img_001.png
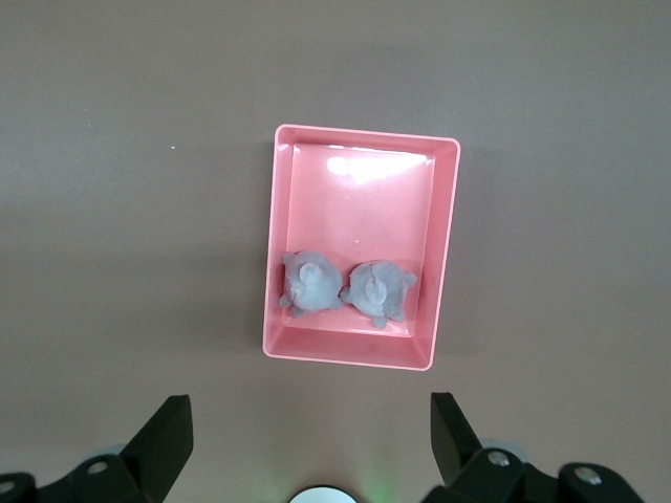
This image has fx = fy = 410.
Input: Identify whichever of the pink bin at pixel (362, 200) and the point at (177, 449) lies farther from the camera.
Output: The pink bin at pixel (362, 200) sits farther back.
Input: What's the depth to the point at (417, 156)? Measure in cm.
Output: About 61.7 cm.
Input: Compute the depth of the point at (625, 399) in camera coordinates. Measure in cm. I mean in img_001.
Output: 67.5 cm.
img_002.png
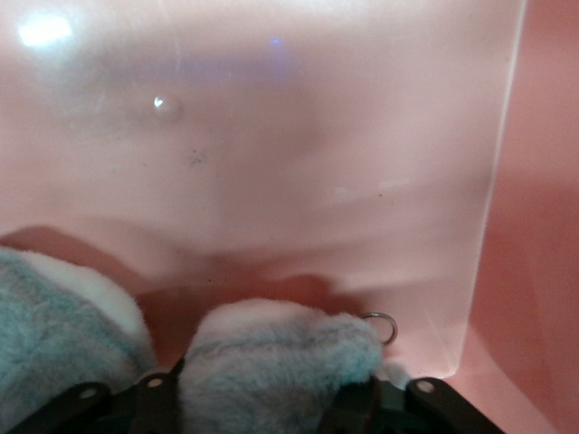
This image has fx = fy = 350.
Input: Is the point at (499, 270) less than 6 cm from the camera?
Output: No
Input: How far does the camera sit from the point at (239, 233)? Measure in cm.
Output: The point at (239, 233) sits about 14.0 cm away.
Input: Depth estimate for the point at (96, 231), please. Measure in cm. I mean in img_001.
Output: About 65.3 cm.
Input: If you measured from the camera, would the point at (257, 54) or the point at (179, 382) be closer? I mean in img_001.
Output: The point at (257, 54) sits closer.
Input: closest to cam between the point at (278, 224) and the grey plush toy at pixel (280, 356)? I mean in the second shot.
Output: Pretty sure it's the grey plush toy at pixel (280, 356).
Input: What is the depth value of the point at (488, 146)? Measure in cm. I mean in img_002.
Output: Approximately 11.8 cm.
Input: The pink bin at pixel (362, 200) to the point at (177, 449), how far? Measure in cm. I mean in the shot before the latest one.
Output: Around 52.7 cm, point to point.
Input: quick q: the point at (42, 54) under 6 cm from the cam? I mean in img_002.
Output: No
